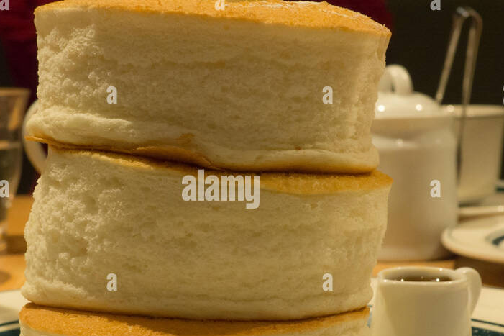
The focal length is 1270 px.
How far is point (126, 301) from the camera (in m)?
0.425
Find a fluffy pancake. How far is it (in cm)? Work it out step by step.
Location: (199, 239)
Edge pixels: (25, 234), (379, 245)
Apparent size = sqrt((379 - 25)^2 + (245 - 234)^2) = 354 px
Actual size: about 11.8 cm
Distance from the camera = focal length * actual size / apparent size = 1270 * 11.8 / 354 = 42.3 cm
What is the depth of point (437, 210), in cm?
63.5
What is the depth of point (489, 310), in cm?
53.1
